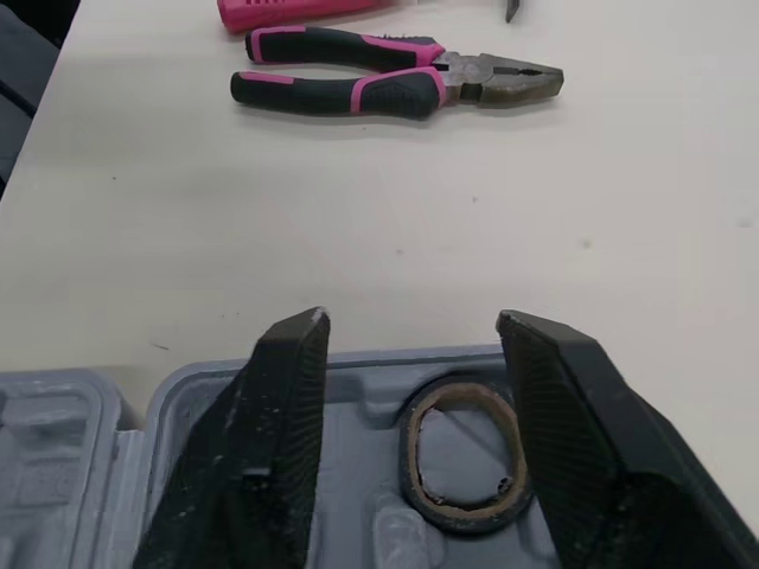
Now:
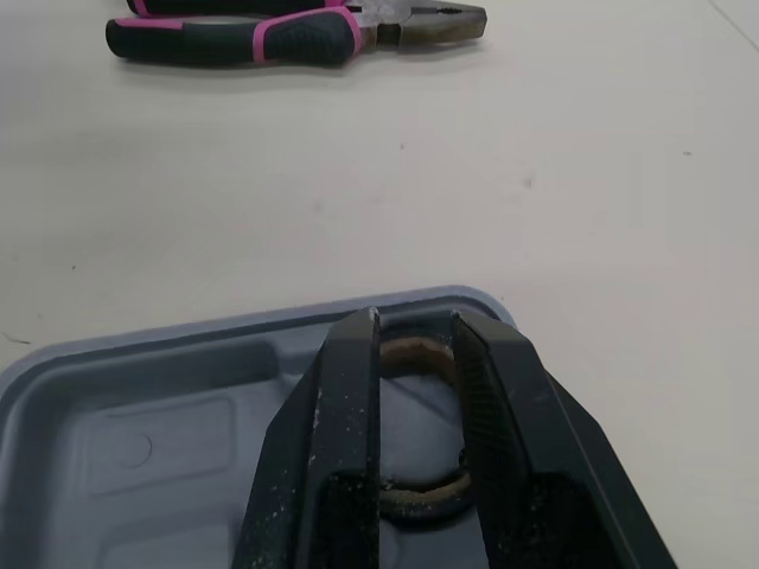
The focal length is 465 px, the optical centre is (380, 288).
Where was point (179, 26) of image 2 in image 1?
[291, 82]
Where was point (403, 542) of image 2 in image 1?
[449, 548]
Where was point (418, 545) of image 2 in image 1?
[460, 551]
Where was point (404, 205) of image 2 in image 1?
[472, 257]
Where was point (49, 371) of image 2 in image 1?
[193, 382]
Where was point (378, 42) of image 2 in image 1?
[461, 98]
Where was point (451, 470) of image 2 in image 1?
[491, 495]
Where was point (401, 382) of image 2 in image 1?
[455, 415]
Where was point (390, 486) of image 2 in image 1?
[441, 502]
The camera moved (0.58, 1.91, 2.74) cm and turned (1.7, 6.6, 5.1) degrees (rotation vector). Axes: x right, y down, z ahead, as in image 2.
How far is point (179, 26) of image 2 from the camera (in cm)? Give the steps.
In image 1: (291, 82)
Lens distortion: small
With the camera's turn undone = (291, 82) rotated by (-1.7, -6.6, -5.1) degrees = (218, 103)
Parallax in y = 103 - 26 = 77 px
Pixels from centre = 103 - 288 = -185 px
Depth = (focal length · move down - pixels from centre · move ahead) / parallax = (465 · 1.91 - (-185) · 2.74) / 77 = (888.15 - (-506.9)) / 77 = 1395.05 / 77 = 18.1 cm
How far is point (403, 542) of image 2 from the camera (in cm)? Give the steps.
In image 1: (449, 548)
Lens distortion: small
With the camera's turn undone = (449, 548) rotated by (-1.7, -6.6, -5.1) degrees = (419, 558)
Parallax in x = 419 - 403 = 16 px
Pixels from centre = 419 - 380 = 39 px
Depth = (focal length · move right - pixels from centre · move ahead) / parallax = (465 · 0.58 - 39 · 2.74) / 16 = (269.7 - 106.86) / 16 = 162.84 / 16 = 10.2 cm
